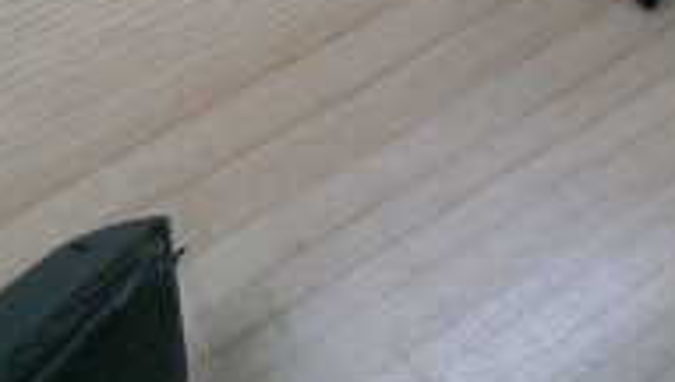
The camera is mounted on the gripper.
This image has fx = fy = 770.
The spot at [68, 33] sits 14.3 cm from the camera.
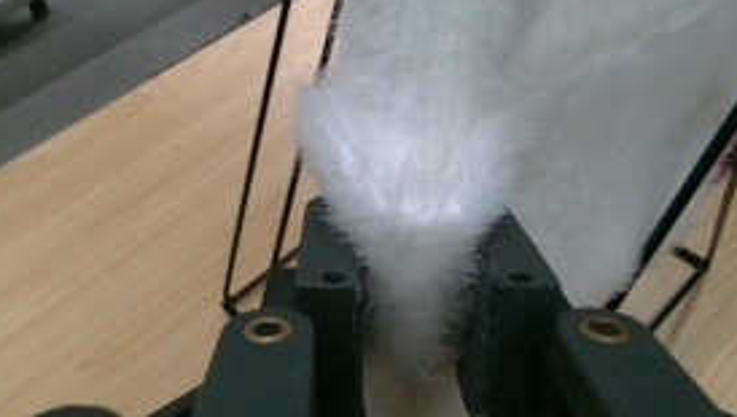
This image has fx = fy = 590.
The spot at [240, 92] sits 41.7 cm from the camera.
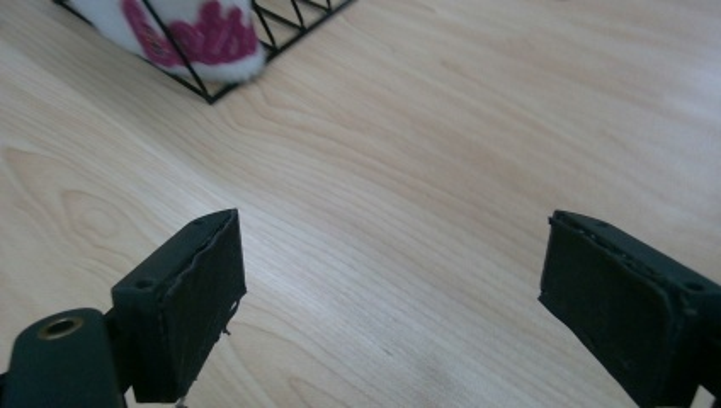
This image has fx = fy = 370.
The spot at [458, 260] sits 18.8 cm from the camera.
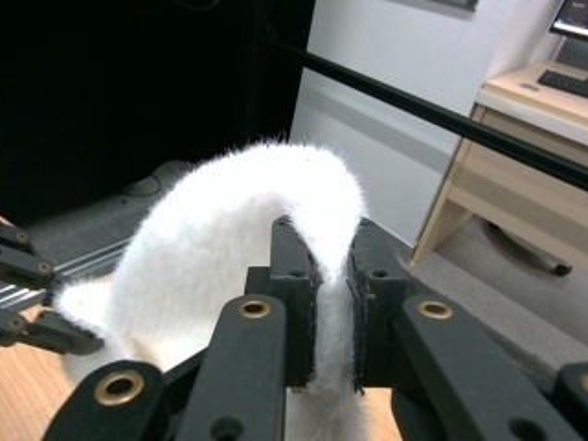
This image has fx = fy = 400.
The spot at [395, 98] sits 106.8 cm from the camera.
